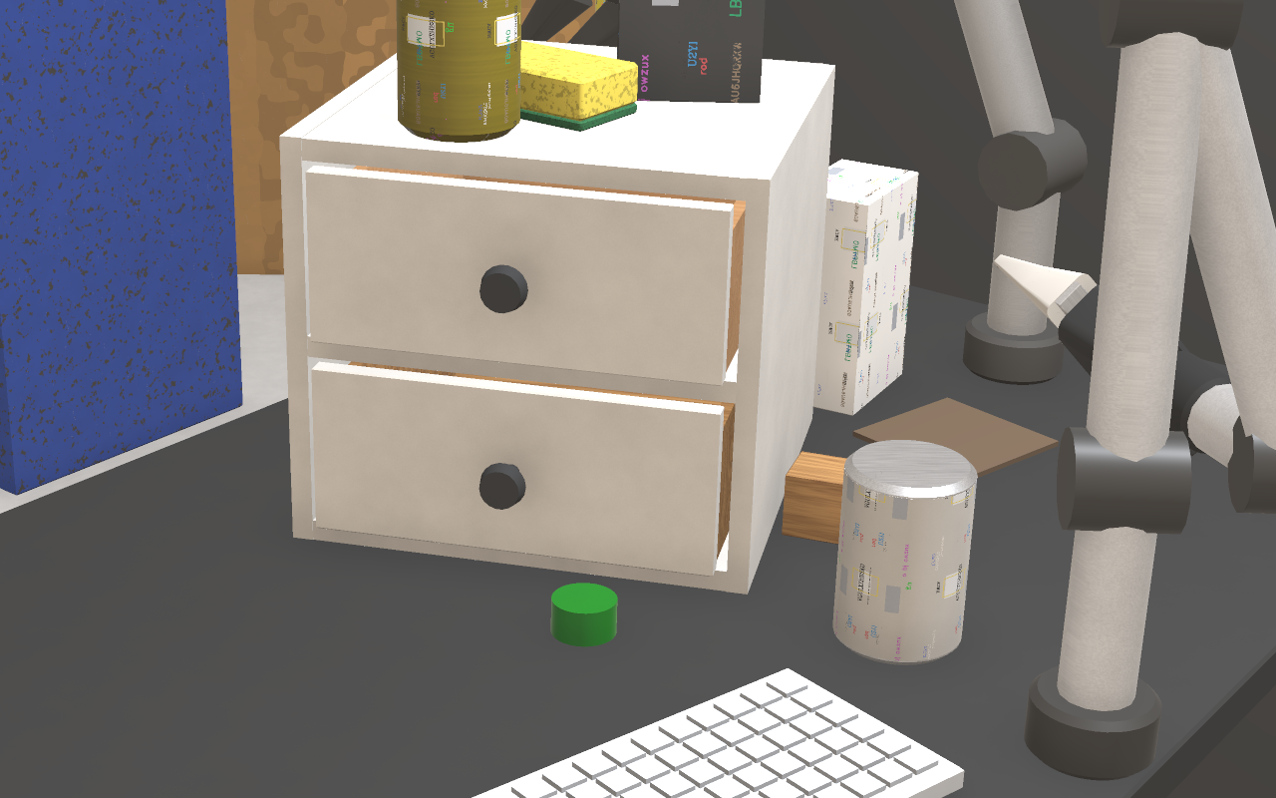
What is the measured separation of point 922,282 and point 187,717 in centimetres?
95.4

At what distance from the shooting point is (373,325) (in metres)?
1.271

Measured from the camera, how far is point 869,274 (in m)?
1.528

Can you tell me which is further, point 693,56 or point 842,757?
point 693,56

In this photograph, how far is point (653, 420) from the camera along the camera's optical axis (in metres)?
1.255

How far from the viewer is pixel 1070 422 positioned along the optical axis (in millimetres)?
1560

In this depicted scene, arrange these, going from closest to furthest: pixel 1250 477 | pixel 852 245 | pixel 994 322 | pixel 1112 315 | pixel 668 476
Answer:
pixel 1112 315, pixel 1250 477, pixel 668 476, pixel 852 245, pixel 994 322

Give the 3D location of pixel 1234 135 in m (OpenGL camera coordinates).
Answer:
(0.285, 0.126, -1.035)

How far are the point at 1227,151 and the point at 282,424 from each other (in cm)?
72.7

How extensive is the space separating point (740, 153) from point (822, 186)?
0.219 metres

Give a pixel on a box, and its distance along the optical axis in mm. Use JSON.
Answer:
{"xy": [863, 283], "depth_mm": 1521}

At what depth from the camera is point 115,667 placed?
1.193 metres

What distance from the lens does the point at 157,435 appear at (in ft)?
11.929

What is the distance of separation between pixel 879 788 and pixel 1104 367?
9.25 inches

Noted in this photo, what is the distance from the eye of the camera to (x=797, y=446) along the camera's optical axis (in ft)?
4.854

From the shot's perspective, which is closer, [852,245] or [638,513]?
[638,513]

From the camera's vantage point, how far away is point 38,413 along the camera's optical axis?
3.415 meters

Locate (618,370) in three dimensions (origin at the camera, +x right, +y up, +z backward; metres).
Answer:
(-0.011, 0.016, -1.248)

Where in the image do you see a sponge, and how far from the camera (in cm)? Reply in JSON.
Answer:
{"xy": [574, 87], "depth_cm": 127.2}
